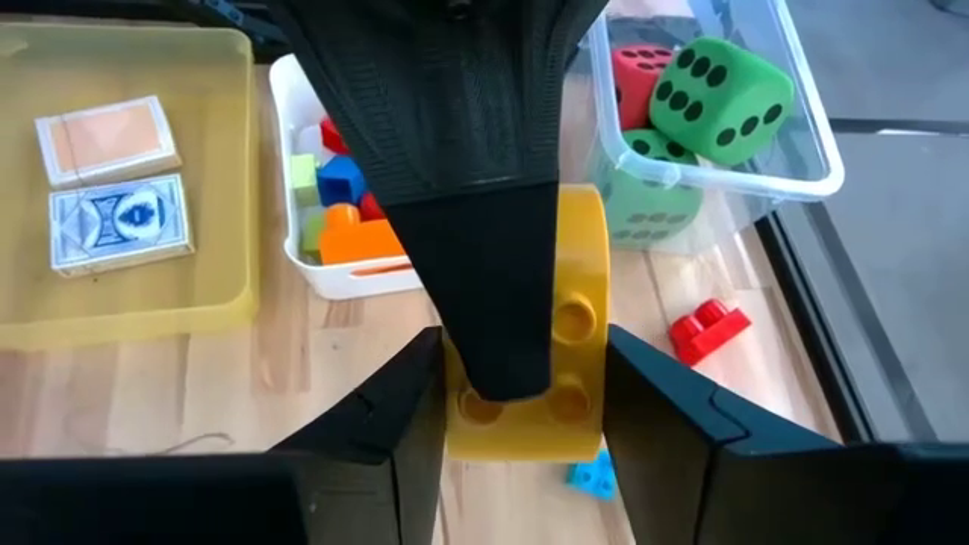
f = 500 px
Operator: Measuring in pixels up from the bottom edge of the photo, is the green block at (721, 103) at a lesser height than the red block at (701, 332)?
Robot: no
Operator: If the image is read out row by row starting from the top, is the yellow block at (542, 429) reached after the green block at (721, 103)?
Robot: yes
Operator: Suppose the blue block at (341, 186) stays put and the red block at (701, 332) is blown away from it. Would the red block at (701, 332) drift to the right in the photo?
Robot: yes
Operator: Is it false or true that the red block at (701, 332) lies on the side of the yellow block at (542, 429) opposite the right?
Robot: false
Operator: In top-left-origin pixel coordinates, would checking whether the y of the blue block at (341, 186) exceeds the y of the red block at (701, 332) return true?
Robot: no
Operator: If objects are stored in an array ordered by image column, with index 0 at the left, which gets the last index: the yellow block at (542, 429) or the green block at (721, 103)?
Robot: the green block
